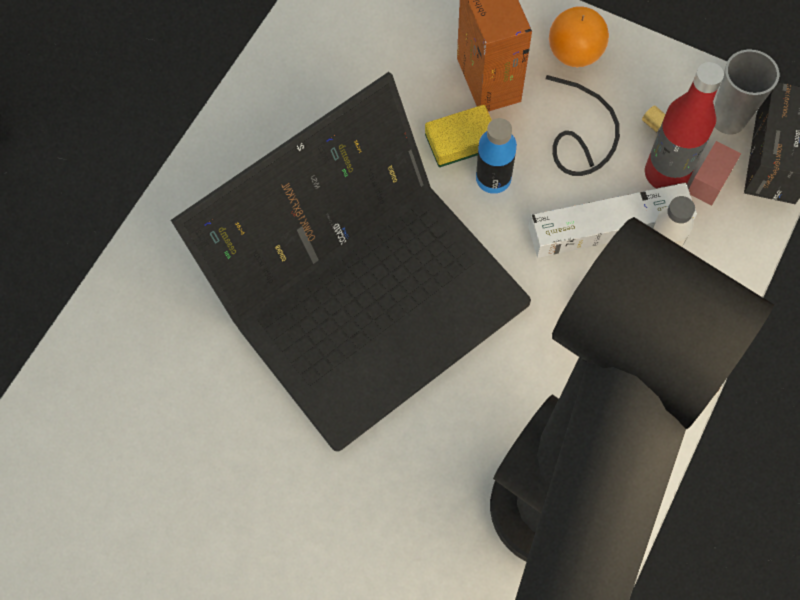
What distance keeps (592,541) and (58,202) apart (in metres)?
1.784

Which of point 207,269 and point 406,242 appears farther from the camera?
point 406,242

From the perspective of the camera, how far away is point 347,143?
4.215ft

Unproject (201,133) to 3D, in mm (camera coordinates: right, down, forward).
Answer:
(-270, -227, 1459)

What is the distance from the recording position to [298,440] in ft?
4.257

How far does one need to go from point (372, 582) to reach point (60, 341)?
49.6 cm

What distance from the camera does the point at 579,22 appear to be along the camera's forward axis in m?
1.424

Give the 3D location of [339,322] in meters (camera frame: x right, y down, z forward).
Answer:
(-0.076, 0.028, 1.339)

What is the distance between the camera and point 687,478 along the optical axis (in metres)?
2.035

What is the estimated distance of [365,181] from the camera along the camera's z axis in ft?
4.381

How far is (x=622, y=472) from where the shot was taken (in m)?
0.756

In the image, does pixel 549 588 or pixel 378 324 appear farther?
pixel 378 324

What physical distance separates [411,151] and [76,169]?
3.929 feet

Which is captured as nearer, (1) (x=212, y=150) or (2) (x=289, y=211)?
(2) (x=289, y=211)

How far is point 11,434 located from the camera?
4.292 ft

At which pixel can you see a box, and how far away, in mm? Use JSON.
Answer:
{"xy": [493, 50], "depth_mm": 1328}

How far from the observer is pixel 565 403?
2.970 feet

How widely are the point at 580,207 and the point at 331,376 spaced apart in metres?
0.382
